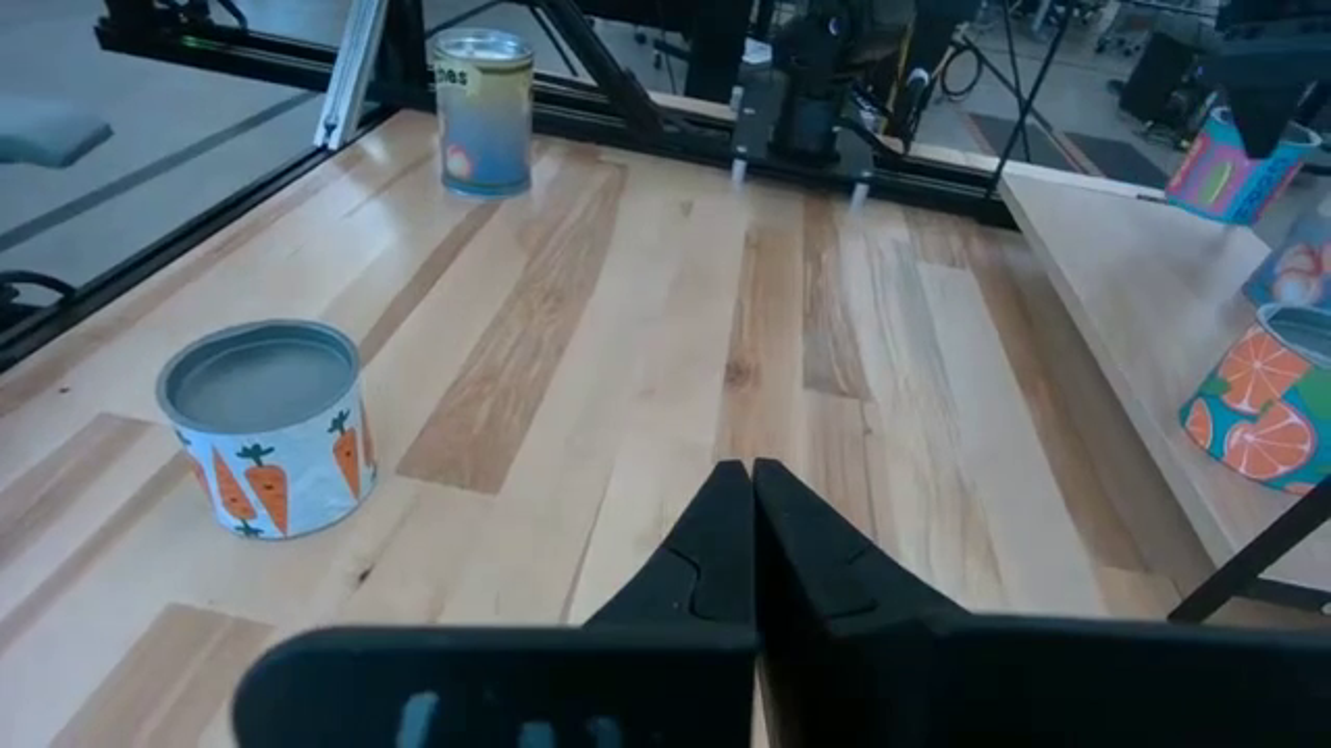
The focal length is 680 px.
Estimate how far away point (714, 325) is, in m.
0.419
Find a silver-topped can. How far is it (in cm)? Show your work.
Location: (483, 59)
Edges: (439, 113), (529, 113)
Span in the image = 529 - 439 = 90 px
Physical span ~ 6.2 cm
Distance from the camera = focal length * physical span / span in the image = 680 * 6.2 / 90 = 46.8 cm
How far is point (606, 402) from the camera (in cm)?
35.2
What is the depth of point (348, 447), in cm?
26.0
